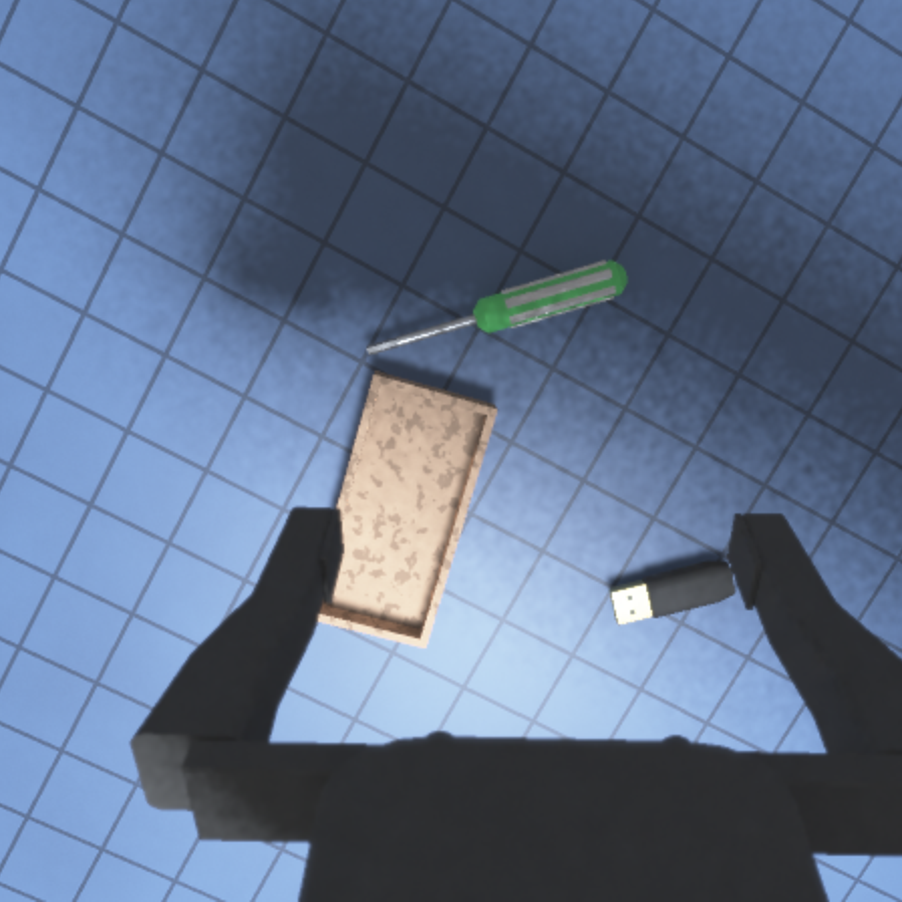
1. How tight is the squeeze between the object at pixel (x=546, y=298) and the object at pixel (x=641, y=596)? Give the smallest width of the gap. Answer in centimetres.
9.3
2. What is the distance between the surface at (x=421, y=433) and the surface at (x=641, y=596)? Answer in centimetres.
9.2
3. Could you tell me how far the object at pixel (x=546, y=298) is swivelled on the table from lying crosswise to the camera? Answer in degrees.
16
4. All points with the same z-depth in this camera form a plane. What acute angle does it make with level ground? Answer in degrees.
12
